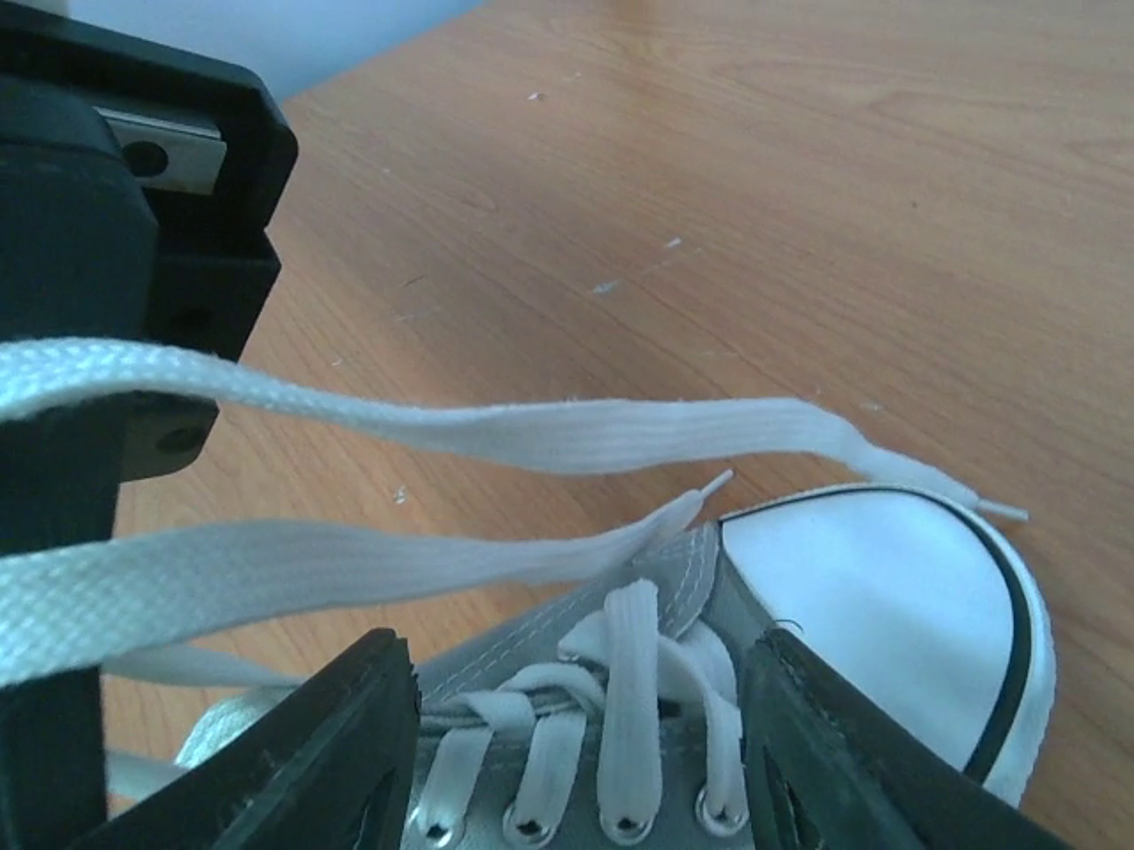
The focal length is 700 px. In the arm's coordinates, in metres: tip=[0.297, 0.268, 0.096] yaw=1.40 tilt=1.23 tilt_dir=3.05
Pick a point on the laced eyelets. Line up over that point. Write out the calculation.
Laced eyelets: at (610, 744)
Where the gripper would land: (617, 750)
Offset right in the picture ≈ -0.001 m
Offset up in the picture ≈ 0.002 m
Picture right, in the arm's axes = (cos(yaw), sin(yaw)) = (cos(1.40), sin(1.40)) = (0.170, 0.985)
Picture up, in the arm's axes = (-sin(yaw), cos(yaw)) = (-0.985, 0.170)
Move = offset right * picture right + offset up * picture up = -0.001 * (0.170, 0.985) + 0.002 * (-0.985, 0.170) = (-0.002, -0.001) m
Target = tip + move = (0.297, 0.268) + (-0.002, -0.001) = (0.295, 0.267) m
Distance to move = sqrt((-0.002)^2 + (-0.001)^2) = 0.002 m
Lined up already (within 0.02 m)? 0.002 < 0.02, so yes
